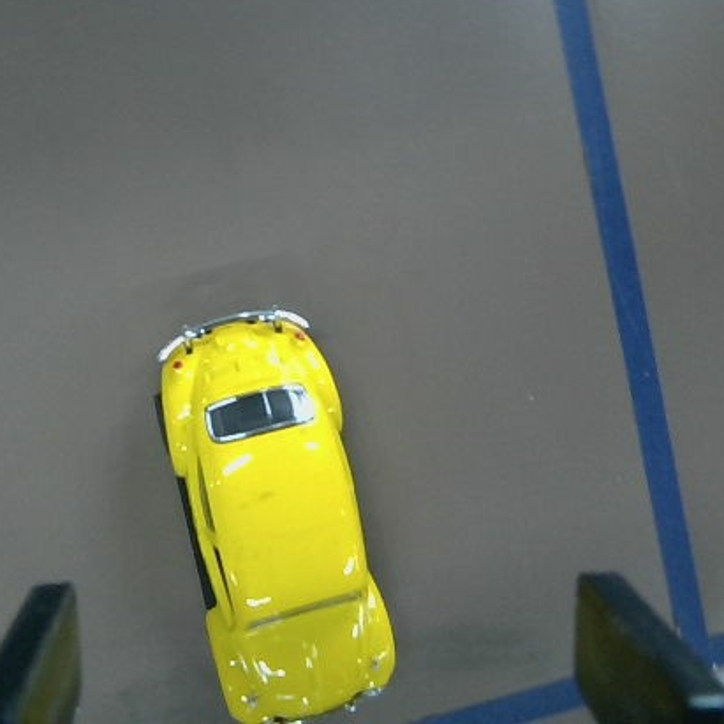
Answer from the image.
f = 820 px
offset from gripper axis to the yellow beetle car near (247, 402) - left 1.5 centimetres and up 2.8 centimetres
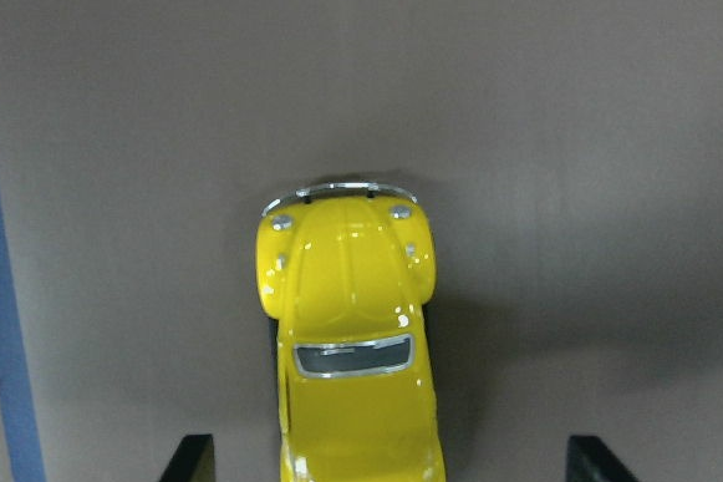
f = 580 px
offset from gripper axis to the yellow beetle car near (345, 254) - left 1.1 centimetres and up 5.6 centimetres
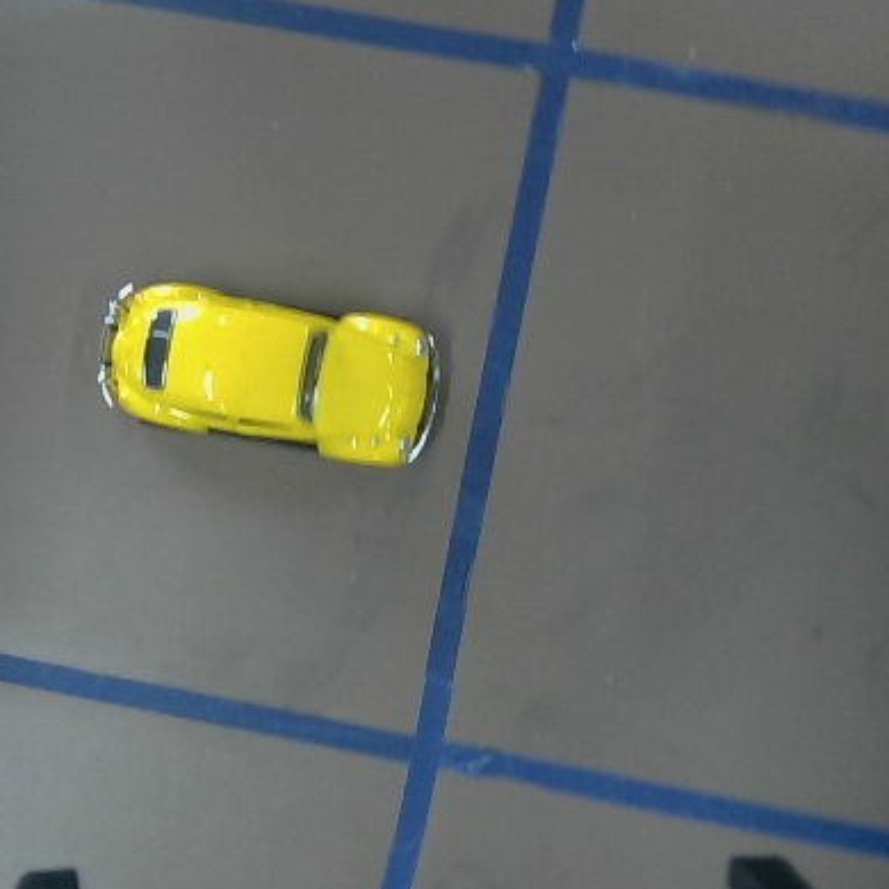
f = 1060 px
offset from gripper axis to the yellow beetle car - left 5.2 centimetres and up 8.4 centimetres
